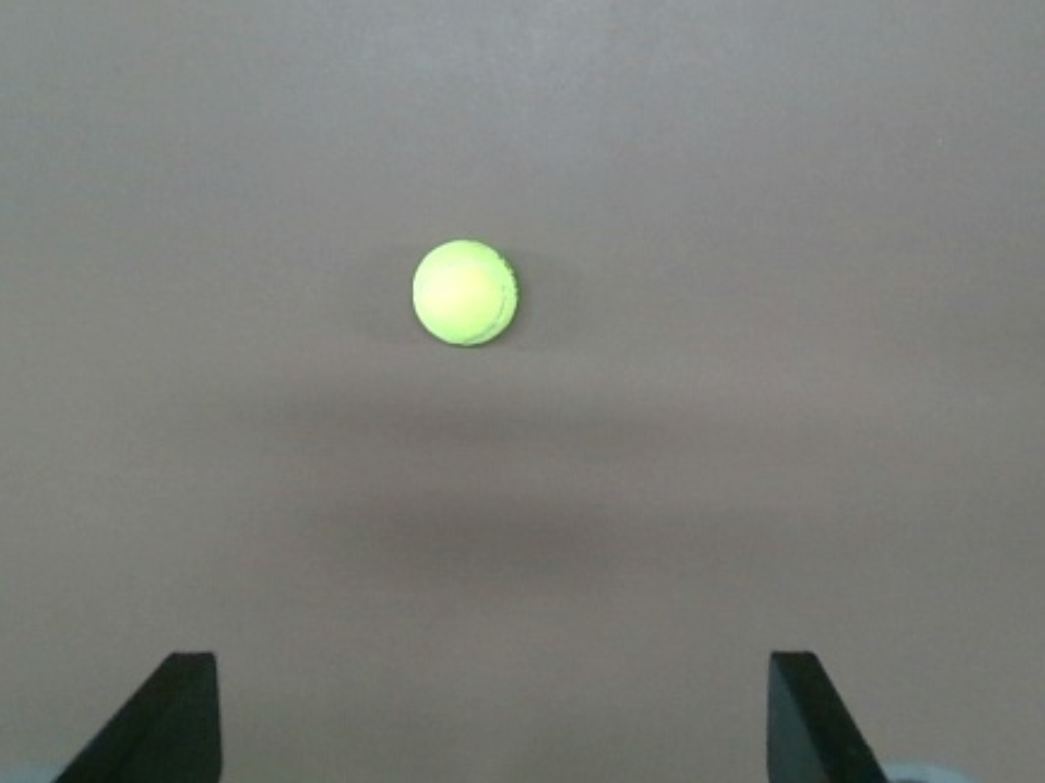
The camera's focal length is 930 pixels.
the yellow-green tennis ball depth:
0.564 m
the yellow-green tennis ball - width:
0.064 m
